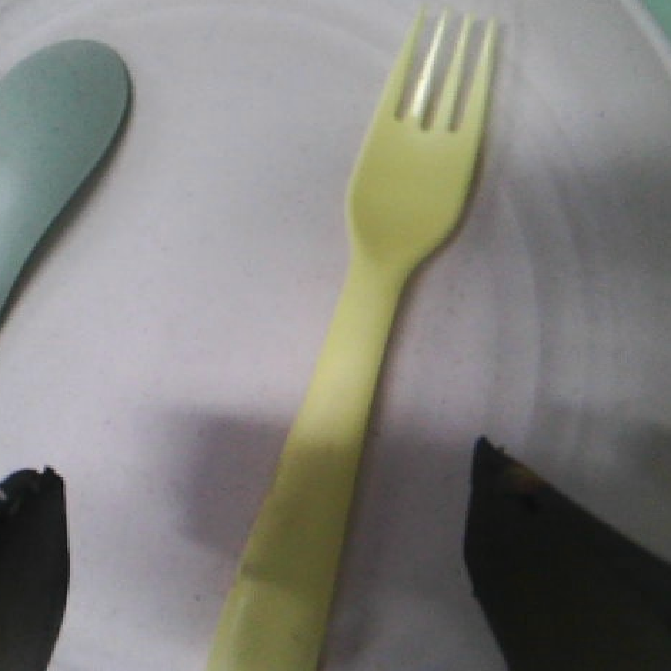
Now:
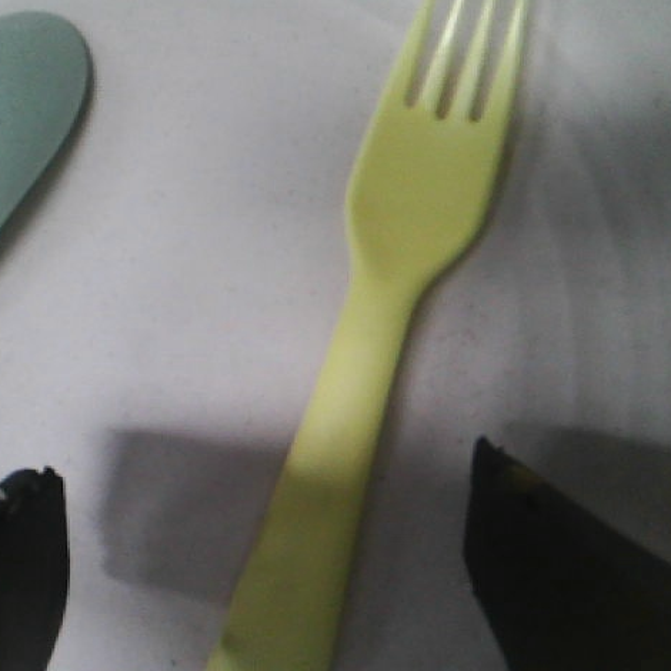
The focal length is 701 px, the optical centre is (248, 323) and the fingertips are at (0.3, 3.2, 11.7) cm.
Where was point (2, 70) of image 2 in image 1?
[56, 88]
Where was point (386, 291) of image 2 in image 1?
[379, 274]
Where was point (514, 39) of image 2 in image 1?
[485, 62]
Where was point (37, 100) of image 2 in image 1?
[86, 113]
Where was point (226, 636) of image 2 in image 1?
[245, 566]
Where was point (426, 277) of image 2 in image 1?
[413, 262]
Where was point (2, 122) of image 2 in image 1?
[56, 131]
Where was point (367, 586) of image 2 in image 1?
[364, 528]
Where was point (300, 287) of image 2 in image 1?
[307, 272]
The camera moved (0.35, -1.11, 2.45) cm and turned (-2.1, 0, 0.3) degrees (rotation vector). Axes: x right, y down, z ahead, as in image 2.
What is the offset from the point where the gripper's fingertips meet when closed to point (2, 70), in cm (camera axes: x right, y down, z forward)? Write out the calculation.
Match in image 1: (56, 88)
Lens distortion: small
Corrected for the turn = (56, 88) rotated by (2.1, 0, -0.3) degrees = (52, 60)
Disparity in x = 52 - 2 = 50 px
Pixels from centre = 52 - 248 = -196 px
Depth = (focal length * move right - pixels from centre * move ahead) / disparity = (701 * 0.35 - (-196) * 2.45) / 50 = (245.35 - (-480.2)) / 50 = 725.55 / 50 = 14.5 cm
Right of the camera = (x - centre x) * depth / focal length = (2 - 248) * 14.5 / 701 = -5.1 cm
Down from the camera = (y - centre y) * depth / focal length = (70 - 323) * 14.5 / 701 = -5.2 cm
From the fingertips = (right, down, depth) - fingertips = (-5.1, -5.2, 14.5) - (0.3, 3.2, 11.7) = (-5.4, -8.4, 2.8) cm
Between the fingers? no
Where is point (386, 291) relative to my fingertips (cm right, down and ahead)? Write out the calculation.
Match in image 1: (379, 274)
Lens distortion: small
Corrected for the turn = (379, 274) rotated by (2.1, 0, -0.3) degrees = (379, 247)
Disparity in y = 247 - 291 = -44 px
Pixels from centre = 247 - 323 = -76 px
Depth = (focal length * move down - pixels from centre * move ahead) / disparity = (701 * (-1.11) - (-76) * 2.45) / (-44) = (-778.11 - (-186.2)) / (-44) = -591.91 / (-44) = 13.5 cm
Right of the camera = (x - centre x) * depth / focal length = (386 - 248) * 13.5 / 701 = 2.7 cm
Down from the camera = (y - centre y) * depth / focal length = (291 - 323) * 13.5 / 701 = -0.6 cm
From the fingertips = (right, down, depth) - fingertips = (2.7, -0.6, 13.5) - (0.3, 3.2, 11.7) = (2.4, -3.8, 1.8) cm
Between the fingers? no
